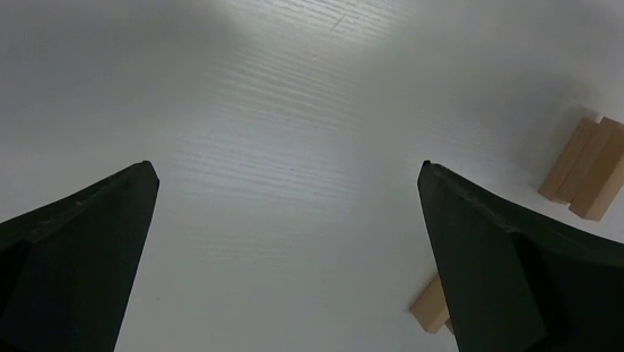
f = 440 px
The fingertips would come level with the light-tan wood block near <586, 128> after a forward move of 14.1 cm.
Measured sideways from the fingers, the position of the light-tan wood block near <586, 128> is 23.9 cm right.
